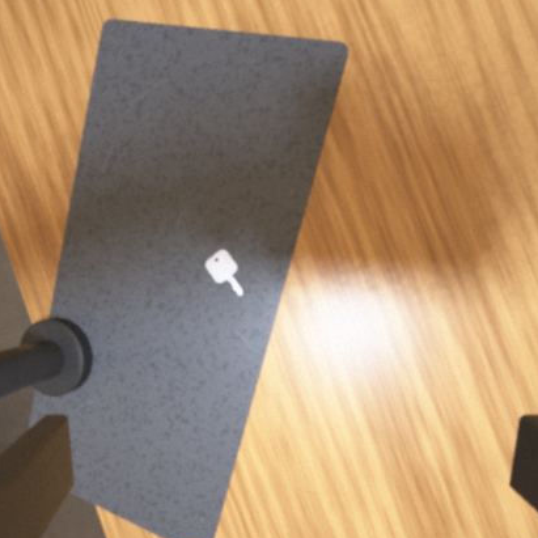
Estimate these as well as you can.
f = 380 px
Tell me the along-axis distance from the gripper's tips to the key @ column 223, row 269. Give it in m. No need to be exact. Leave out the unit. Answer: 0.31
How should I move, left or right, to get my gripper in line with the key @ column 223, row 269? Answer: left
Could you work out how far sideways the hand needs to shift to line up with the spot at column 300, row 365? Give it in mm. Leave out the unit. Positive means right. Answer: +55
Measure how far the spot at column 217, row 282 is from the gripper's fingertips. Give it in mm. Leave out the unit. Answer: 306
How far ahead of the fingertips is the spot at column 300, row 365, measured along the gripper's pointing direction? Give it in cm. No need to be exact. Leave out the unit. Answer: 28
